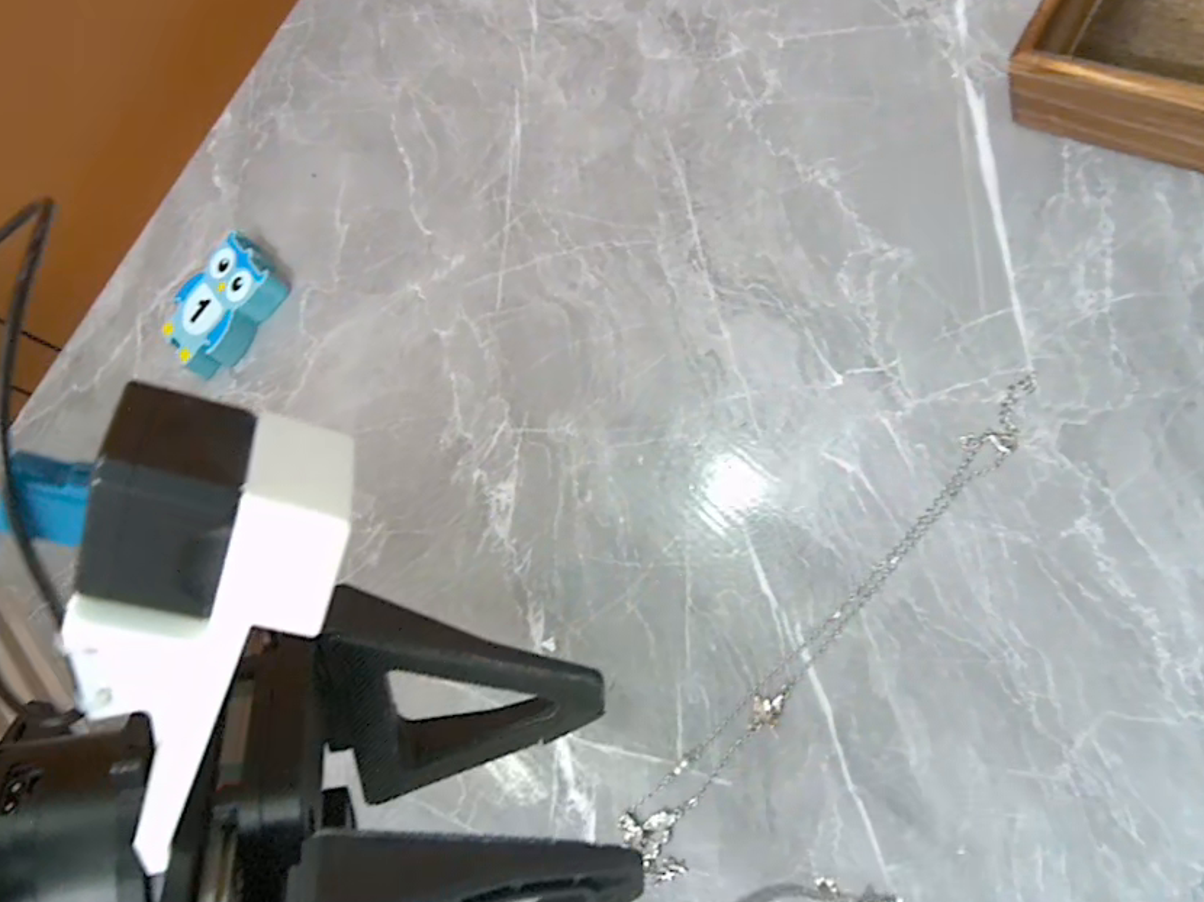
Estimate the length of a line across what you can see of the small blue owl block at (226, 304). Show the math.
Real size ≈ 7.2 cm
Opposite edges: (178, 357), (269, 259)
Size in the image = √((269 − 178)² + (357 − 259)²) = 134 px
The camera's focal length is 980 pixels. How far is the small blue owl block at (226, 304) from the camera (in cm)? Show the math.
Depth = focal length × real size / size in the image = 980 × 7.2 / 134 = 52.7 cm
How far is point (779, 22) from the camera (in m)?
0.448
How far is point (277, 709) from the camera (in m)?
0.237
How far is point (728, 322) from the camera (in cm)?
41.6
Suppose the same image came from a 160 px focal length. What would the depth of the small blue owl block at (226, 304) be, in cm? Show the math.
Depth = focal length × real size / size in the image = 160 × 7.2 / 134 = 8.6 cm
